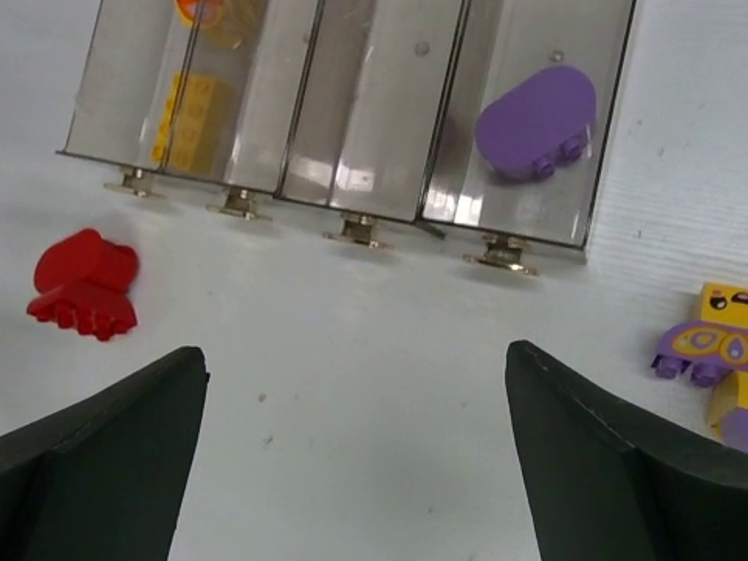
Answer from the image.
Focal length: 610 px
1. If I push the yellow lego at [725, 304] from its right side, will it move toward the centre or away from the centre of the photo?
Toward the centre.
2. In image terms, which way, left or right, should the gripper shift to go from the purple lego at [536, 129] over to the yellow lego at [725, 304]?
Right.
